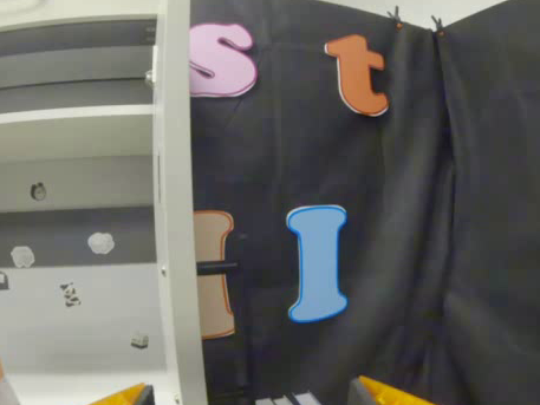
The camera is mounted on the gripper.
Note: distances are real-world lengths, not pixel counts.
Distance, the spot at [334, 400] to the spot at [150, 234]? Roughly 678 mm.
What's the z-distance of the spot at [150, 234] from the camera? Roughly 686 mm.
Could you estimate how far the spot at [424, 129] is from the camera? Roughly 970 mm.
From where the camera is, is the spot at [80, 286] the more distant one compared to the spot at [498, 282]? Answer yes or no. No.
